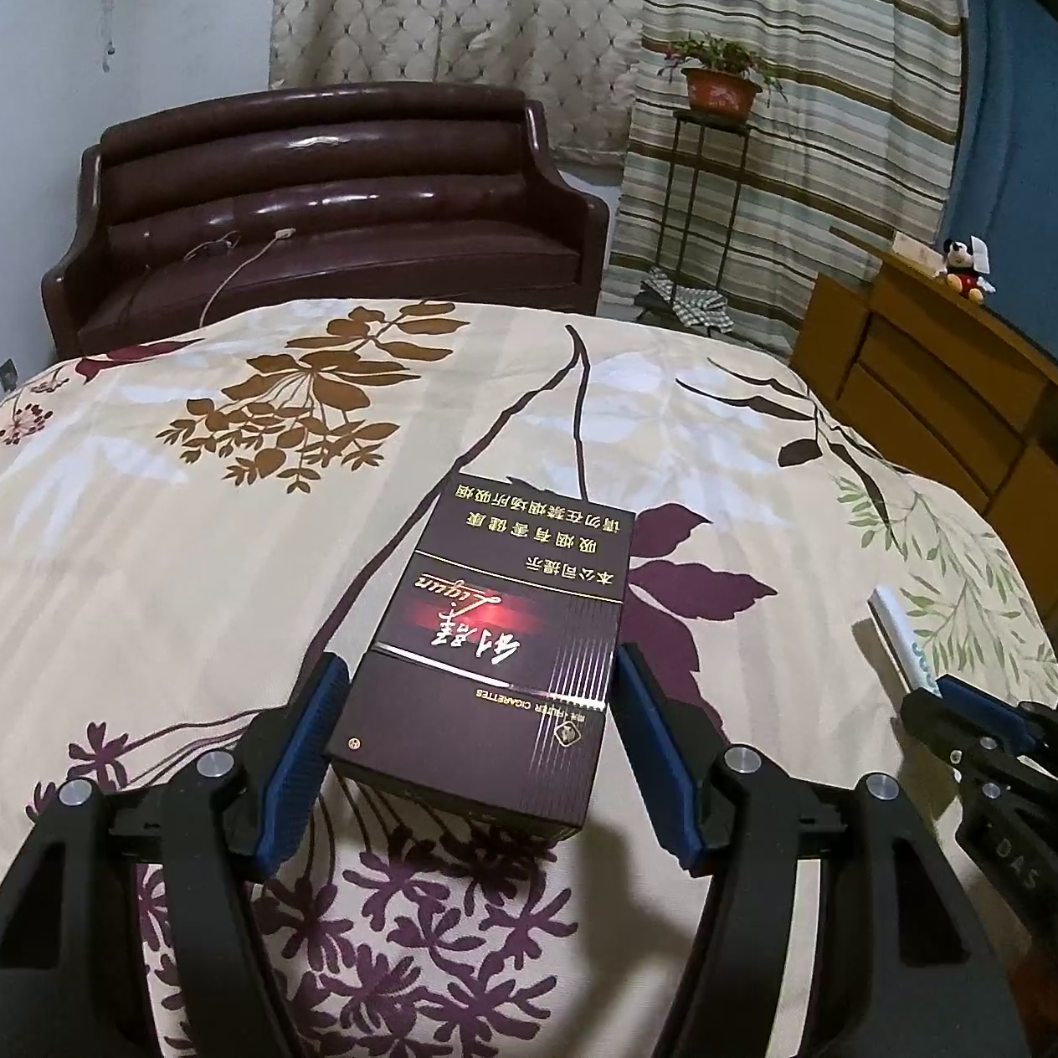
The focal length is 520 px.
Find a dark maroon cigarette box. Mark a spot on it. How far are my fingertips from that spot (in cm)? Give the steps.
Where the fingertips would meet: at (475, 666), depth ≈ 13.1 cm
Dark maroon cigarette box: at (480, 685), depth ≈ 10.6 cm
Forward = object depth − fingertip depth = 10.6 − 13.1 = -2.5 cm
Right of the fingertips ≈ 0.1 cm
Down from the fingertips ≈ -0.2 cm
Total distance = √(forward² + right² + down²) = √((-2.5)² + 0.1² + (-0.2)²) = 2.5 cm
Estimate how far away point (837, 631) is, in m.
0.177
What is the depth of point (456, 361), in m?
0.349
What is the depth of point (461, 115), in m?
1.618
